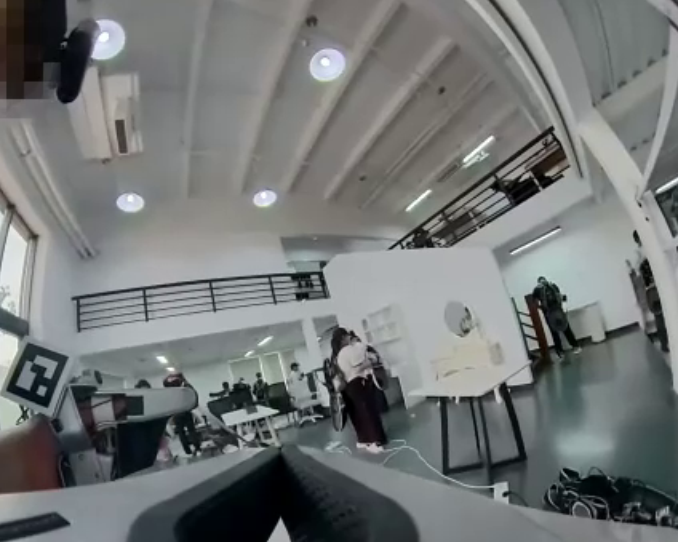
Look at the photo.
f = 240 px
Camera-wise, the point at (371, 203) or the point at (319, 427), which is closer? the point at (319, 427)
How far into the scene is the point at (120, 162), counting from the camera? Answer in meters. 3.66 metres
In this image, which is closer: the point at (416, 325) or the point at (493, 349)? the point at (493, 349)
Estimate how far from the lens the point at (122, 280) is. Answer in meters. 3.91 metres
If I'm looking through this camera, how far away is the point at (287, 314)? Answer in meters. 5.53 metres
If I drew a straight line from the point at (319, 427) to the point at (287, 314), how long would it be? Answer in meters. 2.69 metres
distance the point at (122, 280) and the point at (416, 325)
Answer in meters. 6.04 metres
